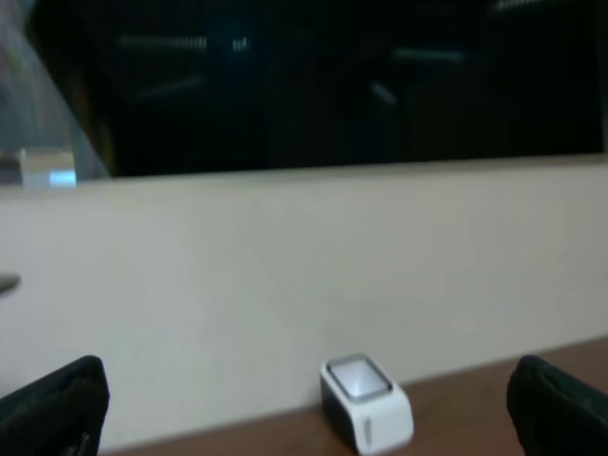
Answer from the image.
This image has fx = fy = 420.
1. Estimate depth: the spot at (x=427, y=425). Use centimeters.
About 59.3 centimeters.
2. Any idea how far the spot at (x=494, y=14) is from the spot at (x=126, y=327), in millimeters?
About 904 millimeters apart.
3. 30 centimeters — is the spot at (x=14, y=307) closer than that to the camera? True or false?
false
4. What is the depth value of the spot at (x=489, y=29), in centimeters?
Close to 85.4 centimeters.
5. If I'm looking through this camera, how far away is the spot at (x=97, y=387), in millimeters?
Looks like 93 millimeters.
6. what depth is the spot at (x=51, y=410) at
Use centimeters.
The spot at (x=51, y=410) sits about 7.6 centimeters away.
